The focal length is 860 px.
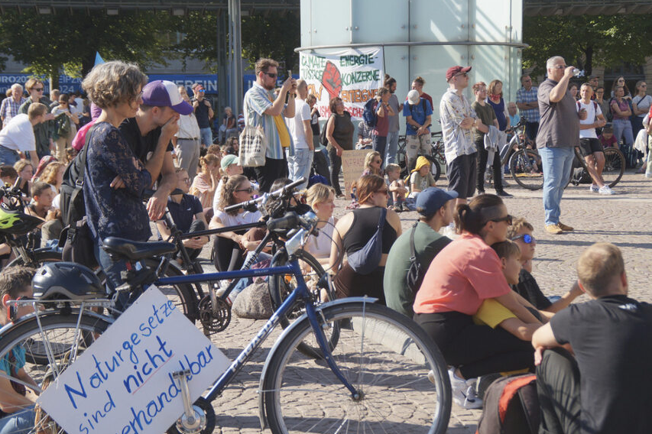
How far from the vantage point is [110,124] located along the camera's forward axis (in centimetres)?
412

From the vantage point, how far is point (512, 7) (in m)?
17.6

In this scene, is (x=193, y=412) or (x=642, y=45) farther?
(x=642, y=45)

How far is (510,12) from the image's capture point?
17.6 m

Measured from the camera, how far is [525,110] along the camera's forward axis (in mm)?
18804

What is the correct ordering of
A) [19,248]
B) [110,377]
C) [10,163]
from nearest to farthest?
[110,377]
[19,248]
[10,163]

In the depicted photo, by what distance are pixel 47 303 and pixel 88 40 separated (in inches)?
1333

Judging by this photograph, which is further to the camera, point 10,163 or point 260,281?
point 10,163

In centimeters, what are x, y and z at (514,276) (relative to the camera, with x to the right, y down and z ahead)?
(105, 33, 475)

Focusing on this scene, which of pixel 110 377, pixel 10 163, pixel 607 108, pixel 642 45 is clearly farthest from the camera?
pixel 642 45

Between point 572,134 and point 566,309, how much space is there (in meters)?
6.78

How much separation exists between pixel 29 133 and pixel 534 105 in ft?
36.0

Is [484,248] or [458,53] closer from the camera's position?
[484,248]

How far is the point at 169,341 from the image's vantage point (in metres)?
3.66

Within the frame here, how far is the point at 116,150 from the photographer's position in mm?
4050

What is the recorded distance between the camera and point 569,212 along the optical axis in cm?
1200

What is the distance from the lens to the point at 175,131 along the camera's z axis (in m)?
4.57

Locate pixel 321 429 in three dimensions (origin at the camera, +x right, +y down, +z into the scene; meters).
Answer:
(-0.02, 0.99, 4.01)

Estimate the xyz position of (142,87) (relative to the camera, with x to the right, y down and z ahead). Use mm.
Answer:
(-918, -648, 4283)

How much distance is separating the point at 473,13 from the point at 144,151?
14.0 m

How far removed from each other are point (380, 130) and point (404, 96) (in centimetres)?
301

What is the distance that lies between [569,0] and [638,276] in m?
20.3

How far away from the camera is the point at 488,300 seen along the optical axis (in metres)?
4.33
